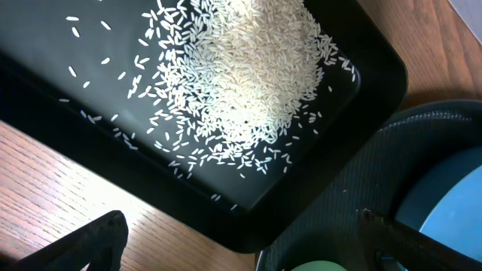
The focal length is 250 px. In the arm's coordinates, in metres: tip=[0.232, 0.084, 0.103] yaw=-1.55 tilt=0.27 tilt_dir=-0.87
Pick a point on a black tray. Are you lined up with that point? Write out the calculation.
Black tray: at (41, 48)
Where the gripper would land: (213, 139)
Error right in the picture ~ -0.111 m
Error up in the picture ~ 0.068 m
Picture right, in the arm's axes = (cos(yaw), sin(yaw)) = (cos(-1.55), sin(-1.55)) = (0.021, -1.000)
Picture up, in the arm's axes = (-sin(yaw), cos(yaw)) = (1.000, 0.021)
Move = error right * picture right + error up * picture up = -0.111 * (0.021, -1.000) + 0.068 * (1.000, 0.021) = (0.066, 0.112) m
Target = tip + move = (0.232, 0.084) + (0.066, 0.112) = (0.298, 0.196) m
Distance to move = sqrt(0.066**2 + 0.112**2) = 0.130 m
Lined up (within 0.02 m)? 0.130 >= 0.02, so no
